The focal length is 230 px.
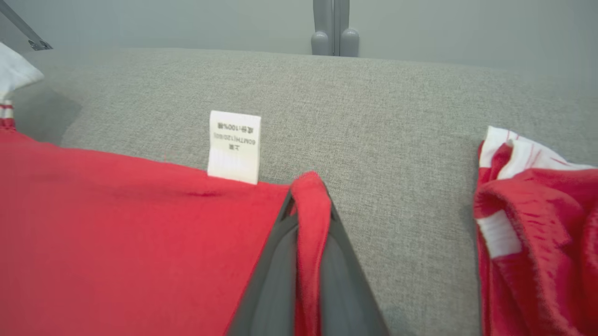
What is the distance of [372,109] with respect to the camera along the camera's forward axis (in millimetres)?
177

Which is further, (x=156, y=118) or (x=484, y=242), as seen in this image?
(x=156, y=118)

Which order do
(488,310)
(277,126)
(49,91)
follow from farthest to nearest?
(49,91) > (277,126) > (488,310)

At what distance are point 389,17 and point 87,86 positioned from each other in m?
0.48

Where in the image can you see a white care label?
(234, 145)

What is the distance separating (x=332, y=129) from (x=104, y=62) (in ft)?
1.01

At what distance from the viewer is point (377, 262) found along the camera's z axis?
0.12 m

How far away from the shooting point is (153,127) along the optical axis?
0.19 metres

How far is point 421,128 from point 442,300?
0.355 ft

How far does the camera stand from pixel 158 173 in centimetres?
14.6

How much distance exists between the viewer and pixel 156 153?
0.568 feet

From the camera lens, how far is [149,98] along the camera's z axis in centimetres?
21.5

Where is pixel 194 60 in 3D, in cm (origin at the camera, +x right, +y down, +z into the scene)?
(-11.6, -11.8, 25.3)

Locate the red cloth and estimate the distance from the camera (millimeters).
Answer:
(140, 234), 128 millimeters

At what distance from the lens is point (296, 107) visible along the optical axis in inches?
7.35

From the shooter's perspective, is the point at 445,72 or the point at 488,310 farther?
the point at 445,72

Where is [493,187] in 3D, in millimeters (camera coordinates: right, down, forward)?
(84, 9, 97)

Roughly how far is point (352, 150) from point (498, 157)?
8.2cm

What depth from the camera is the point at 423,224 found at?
0.409 feet
